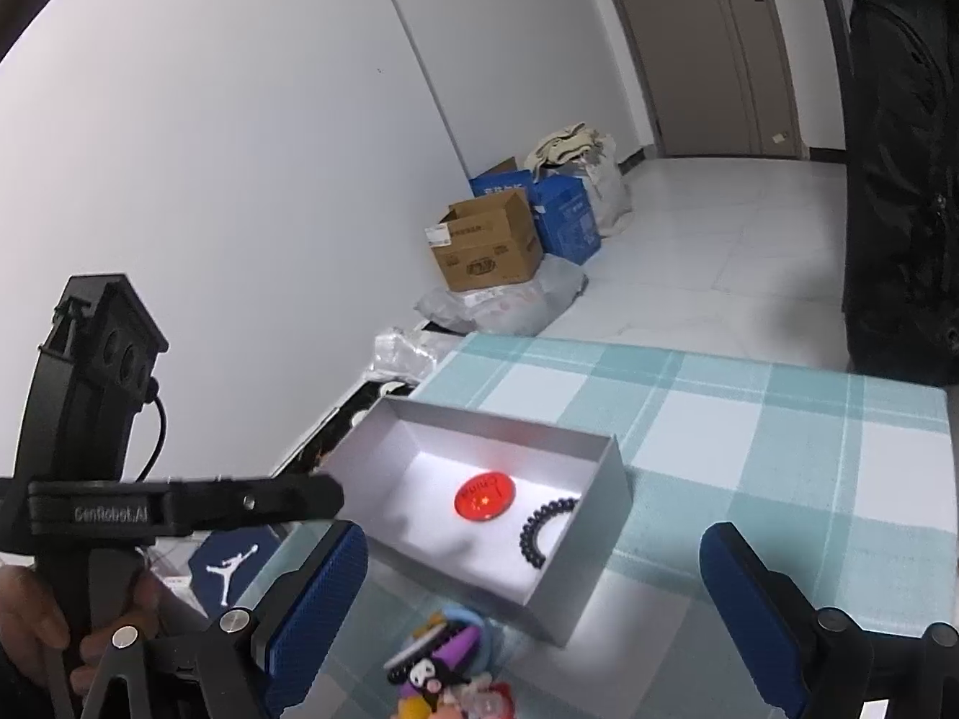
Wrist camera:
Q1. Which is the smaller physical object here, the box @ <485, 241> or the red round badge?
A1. The red round badge

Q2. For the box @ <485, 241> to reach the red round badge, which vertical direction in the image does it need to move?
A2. Down

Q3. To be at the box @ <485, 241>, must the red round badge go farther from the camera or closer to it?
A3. Farther

